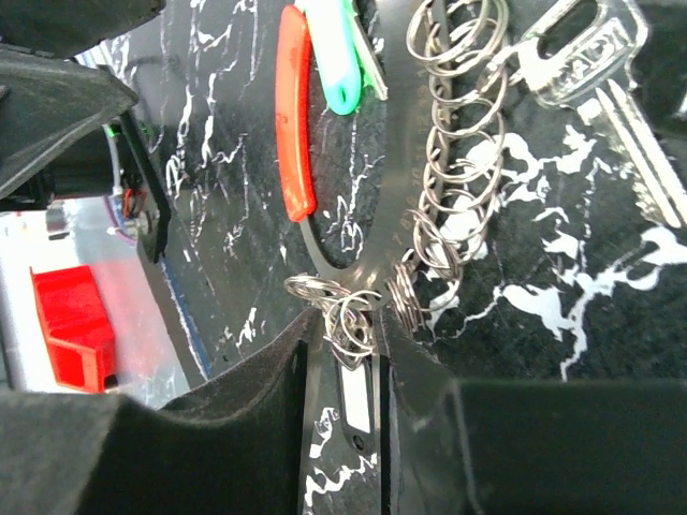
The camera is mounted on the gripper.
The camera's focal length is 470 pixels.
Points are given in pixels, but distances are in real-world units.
The distance separating the point at x=203, y=211 and the point at x=375, y=206 is roughly 16.9 cm.
The distance separating the point at x=364, y=371 and the point at x=418, y=191 is roughly 7.8 cm.
The distance separating the point at x=247, y=99 and the point at x=196, y=252 is roughly 13.2 cm.
For the point at x=337, y=302 versus the point at x=203, y=211, closer to the camera is the point at x=337, y=302.
In this image, the depth of the point at x=196, y=252 is roughly 32.1 cm.
The point at x=375, y=206 has a depth from the camera of 16.1 cm.
In this image, the depth of the point at x=247, y=99 is roughly 22.5 cm.
